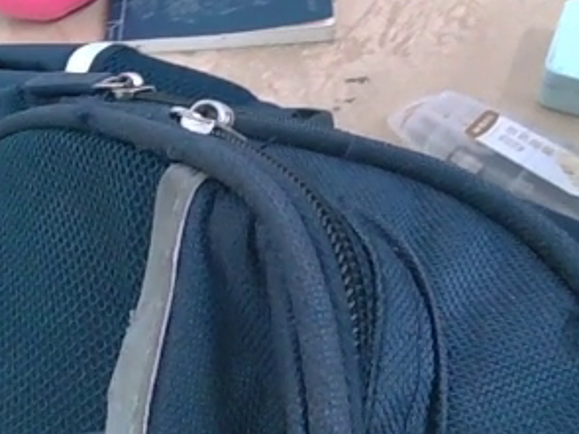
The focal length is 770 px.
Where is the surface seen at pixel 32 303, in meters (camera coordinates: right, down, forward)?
(-0.042, 0.014, 0.129)

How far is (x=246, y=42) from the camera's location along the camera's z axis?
440 millimetres

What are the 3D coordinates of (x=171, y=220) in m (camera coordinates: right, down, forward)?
(-0.018, 0.001, 0.122)

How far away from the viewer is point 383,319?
0.11 m

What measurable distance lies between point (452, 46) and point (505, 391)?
1.153ft

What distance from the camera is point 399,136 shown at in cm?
39.2

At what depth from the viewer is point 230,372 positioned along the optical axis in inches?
4.37

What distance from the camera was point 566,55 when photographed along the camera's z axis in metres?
0.39

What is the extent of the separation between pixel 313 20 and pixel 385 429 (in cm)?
36.0

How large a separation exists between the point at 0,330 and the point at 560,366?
0.09 meters

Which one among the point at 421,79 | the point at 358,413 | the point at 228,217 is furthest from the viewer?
the point at 421,79

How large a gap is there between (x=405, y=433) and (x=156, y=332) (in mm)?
41

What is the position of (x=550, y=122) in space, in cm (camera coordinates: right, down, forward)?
(13.5, -4.9, 39.2)

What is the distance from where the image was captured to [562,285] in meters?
0.12

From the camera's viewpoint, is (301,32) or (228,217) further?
(301,32)

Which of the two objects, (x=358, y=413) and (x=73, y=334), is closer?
(x=358, y=413)

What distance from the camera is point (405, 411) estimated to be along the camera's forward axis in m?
0.10

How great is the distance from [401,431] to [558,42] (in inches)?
13.25

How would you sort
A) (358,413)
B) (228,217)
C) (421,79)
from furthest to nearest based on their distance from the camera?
(421,79) > (228,217) > (358,413)

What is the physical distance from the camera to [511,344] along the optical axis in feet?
0.36

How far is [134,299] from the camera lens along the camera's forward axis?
12.2cm
